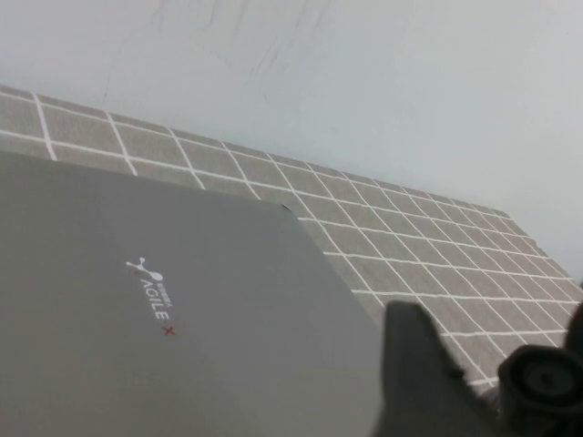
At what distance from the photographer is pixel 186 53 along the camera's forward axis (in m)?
0.41

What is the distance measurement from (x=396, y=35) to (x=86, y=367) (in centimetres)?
38.4

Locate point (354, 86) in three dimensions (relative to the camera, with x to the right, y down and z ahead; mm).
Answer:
(62, -125, 493)

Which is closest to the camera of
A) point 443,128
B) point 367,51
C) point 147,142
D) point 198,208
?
point 198,208

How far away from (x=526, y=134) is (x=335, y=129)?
26.8cm

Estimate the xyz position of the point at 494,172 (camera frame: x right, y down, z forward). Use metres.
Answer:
(0.252, -0.065, 0.671)

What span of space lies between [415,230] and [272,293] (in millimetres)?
246

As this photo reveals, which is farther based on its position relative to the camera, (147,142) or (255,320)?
(147,142)

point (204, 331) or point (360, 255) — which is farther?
point (360, 255)

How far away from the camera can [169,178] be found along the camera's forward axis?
0.36 meters

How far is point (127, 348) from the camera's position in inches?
8.97

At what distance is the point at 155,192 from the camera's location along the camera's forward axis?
0.34 metres

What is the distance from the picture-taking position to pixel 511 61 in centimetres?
55.8

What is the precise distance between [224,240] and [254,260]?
2.2 centimetres

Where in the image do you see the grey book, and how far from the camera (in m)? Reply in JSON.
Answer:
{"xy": [155, 300], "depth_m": 0.259}

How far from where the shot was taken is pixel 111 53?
0.38 meters

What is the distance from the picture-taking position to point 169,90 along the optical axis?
0.42 metres

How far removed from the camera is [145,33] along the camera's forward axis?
38.5cm
